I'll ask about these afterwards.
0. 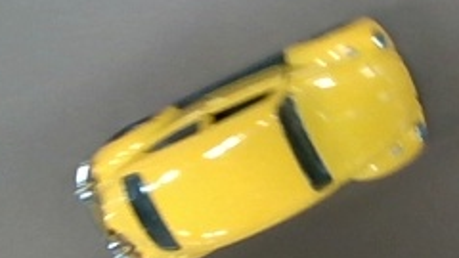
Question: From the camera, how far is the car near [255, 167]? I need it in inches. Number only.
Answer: 8.4

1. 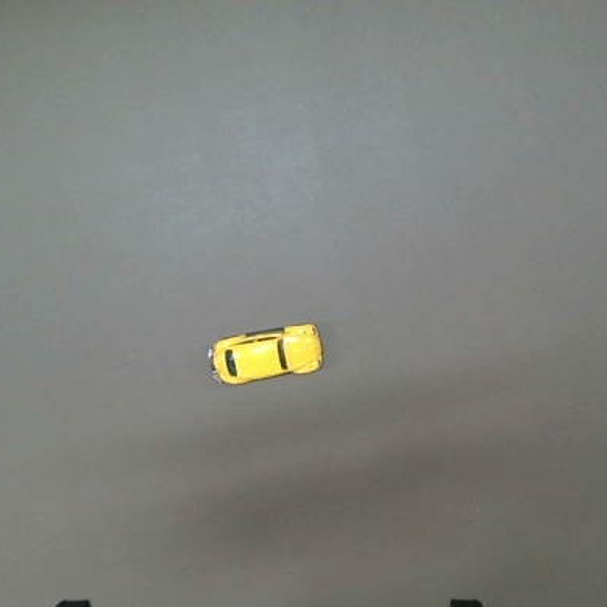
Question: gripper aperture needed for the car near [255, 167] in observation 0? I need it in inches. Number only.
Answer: 1.8

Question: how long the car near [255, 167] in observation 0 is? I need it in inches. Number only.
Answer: 4.1

